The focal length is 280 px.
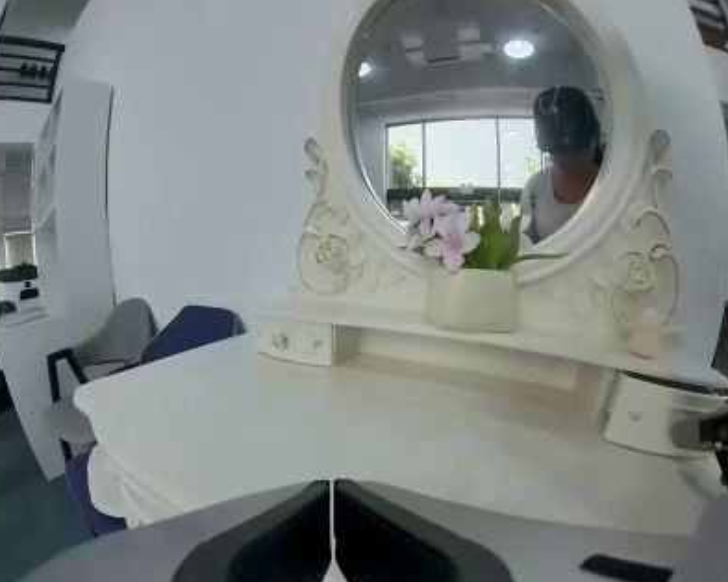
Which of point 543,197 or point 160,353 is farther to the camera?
point 160,353

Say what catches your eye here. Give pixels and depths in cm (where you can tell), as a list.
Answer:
- round mirror (475, 108)
- matching small drawer (293, 338): 44.6 cm

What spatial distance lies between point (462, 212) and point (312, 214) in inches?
11.60

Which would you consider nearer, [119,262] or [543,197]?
[543,197]

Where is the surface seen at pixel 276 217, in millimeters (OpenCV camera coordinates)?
(-191, -168, 613)

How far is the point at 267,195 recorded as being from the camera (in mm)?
617

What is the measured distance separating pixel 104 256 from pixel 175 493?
4.681 ft

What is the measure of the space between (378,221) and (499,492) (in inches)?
16.67

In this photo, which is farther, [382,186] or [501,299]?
[382,186]

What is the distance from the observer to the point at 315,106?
21.21 inches

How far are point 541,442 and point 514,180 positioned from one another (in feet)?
1.258

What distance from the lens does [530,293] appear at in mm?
407

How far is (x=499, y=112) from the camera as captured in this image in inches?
17.14

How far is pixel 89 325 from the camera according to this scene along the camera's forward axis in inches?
37.45

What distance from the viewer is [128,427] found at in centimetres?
22.5

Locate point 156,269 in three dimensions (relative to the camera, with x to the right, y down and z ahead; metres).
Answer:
(-0.735, -0.105, 0.859)

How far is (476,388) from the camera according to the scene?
0.378 metres

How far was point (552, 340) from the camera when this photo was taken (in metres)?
0.330
